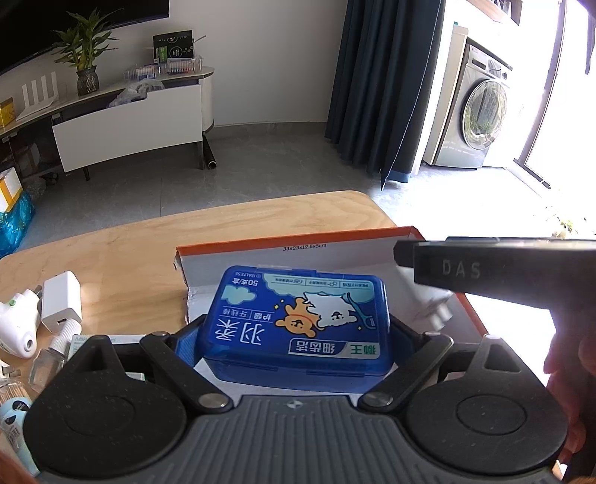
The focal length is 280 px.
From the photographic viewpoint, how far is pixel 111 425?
42 millimetres

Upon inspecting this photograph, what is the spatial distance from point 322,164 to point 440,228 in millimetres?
606

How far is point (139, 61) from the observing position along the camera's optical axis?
2.941ft

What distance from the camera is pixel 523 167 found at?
62.37 inches

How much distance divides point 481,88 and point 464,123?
248 mm

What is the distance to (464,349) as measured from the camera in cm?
8.1

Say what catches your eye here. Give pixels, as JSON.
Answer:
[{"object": "blue box", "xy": [298, 320]}]

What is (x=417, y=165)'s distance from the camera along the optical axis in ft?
3.79

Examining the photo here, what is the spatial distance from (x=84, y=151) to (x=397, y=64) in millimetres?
1225

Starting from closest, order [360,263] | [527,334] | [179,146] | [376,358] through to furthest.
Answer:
[376,358] < [360,263] < [527,334] < [179,146]

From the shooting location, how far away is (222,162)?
118.3cm

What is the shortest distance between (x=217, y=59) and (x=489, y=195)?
5.341 feet

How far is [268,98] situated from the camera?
4.258 feet

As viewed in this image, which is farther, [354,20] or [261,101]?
[261,101]

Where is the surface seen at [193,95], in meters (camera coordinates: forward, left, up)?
(0.808, 0.355, 0.553)

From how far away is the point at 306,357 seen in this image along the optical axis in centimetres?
10.4

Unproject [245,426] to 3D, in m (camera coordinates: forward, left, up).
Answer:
(0.050, 0.011, -0.036)

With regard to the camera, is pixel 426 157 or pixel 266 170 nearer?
pixel 266 170
